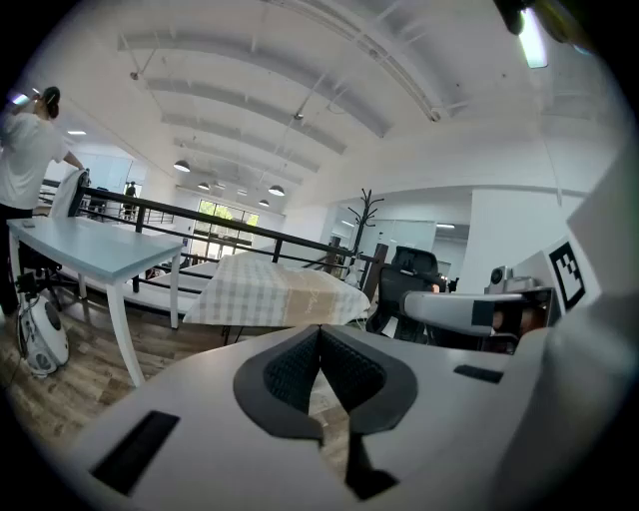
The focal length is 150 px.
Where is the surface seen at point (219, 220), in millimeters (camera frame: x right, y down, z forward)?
(-872, -293, 1162)

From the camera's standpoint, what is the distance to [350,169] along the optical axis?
336.6cm

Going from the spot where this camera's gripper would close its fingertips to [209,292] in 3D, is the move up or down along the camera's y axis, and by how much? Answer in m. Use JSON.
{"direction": "down", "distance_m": 0.126}

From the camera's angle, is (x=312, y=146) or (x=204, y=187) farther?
(x=204, y=187)

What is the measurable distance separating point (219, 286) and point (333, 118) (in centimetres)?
365.7

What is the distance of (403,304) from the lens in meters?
0.119

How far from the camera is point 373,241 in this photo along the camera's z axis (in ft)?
15.505

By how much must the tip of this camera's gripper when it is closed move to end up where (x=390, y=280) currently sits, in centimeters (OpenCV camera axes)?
(52.3, 15.0, 93.5)

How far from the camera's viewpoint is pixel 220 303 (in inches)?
24.32

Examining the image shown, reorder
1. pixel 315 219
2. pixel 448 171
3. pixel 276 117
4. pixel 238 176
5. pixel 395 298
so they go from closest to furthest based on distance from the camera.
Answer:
pixel 395 298, pixel 448 171, pixel 276 117, pixel 315 219, pixel 238 176

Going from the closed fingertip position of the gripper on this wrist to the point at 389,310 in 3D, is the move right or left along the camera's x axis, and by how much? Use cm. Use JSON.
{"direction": "right", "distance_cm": 52.8}

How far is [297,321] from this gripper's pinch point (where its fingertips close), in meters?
0.809

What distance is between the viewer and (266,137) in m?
3.555

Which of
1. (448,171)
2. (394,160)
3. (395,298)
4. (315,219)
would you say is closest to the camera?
(395,298)

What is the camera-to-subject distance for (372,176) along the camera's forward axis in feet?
9.003

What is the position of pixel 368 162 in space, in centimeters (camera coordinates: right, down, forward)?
(107.7, -198.0, 288.4)

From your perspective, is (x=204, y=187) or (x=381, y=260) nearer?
(x=381, y=260)

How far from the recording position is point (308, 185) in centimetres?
517.7

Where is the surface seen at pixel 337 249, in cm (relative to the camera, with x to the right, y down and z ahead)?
(22.9, -5.5, 181.8)

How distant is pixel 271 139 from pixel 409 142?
3.633 meters

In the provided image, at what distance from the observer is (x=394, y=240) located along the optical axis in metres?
4.123

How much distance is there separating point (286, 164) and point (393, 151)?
3.595 metres

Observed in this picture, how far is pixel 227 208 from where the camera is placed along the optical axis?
5792 mm

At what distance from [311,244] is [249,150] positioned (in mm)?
4526

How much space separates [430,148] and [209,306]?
3144mm

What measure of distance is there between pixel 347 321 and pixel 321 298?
0.322 m

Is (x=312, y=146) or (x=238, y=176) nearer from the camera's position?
(x=312, y=146)
